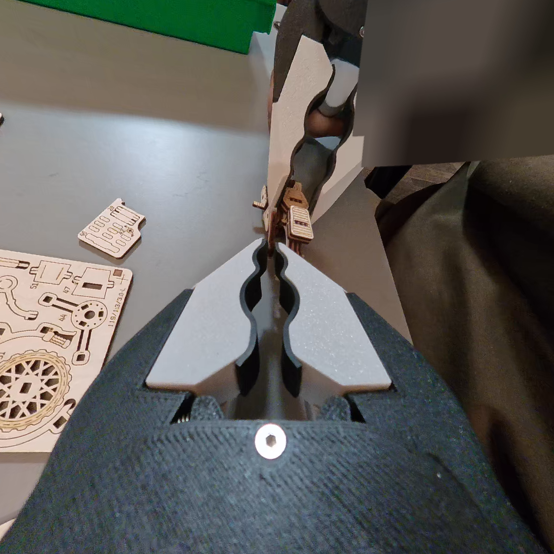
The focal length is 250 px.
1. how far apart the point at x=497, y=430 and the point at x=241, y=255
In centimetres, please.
18.9 centimetres
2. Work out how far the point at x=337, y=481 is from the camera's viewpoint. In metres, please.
0.047 metres
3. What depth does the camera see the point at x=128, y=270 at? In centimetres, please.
15.2 centimetres
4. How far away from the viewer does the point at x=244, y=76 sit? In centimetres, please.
27.5 centimetres
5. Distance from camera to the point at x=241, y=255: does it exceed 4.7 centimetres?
yes
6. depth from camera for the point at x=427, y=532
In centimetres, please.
4.1 centimetres
